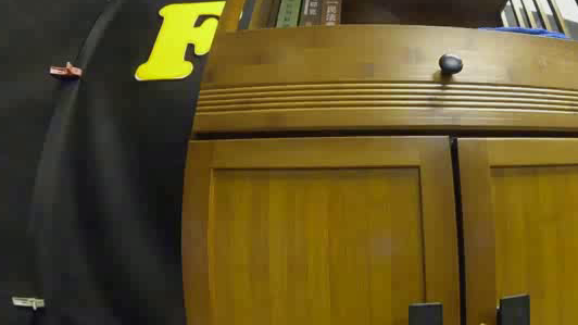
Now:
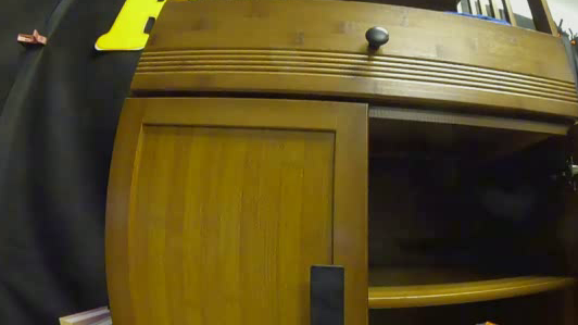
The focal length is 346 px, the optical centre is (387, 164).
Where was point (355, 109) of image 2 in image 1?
[437, 142]
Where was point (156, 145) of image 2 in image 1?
[230, 189]
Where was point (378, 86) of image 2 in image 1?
[456, 116]
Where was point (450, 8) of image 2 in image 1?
[497, 19]
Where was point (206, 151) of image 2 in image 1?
[286, 194]
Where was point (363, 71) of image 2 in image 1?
[439, 101]
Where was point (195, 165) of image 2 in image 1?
[275, 209]
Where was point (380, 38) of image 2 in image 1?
[454, 65]
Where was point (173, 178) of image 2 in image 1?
[252, 223]
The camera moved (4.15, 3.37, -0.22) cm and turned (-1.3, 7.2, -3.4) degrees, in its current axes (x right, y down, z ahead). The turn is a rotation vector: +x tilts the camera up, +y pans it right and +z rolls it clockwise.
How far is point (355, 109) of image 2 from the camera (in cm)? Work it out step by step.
In image 1: (437, 142)
Lens distortion: too large to triangulate
Depth: about 35.7 cm
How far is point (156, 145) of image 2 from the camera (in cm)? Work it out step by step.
In image 1: (230, 189)
Lens distortion: too large to triangulate
Depth: about 30.5 cm
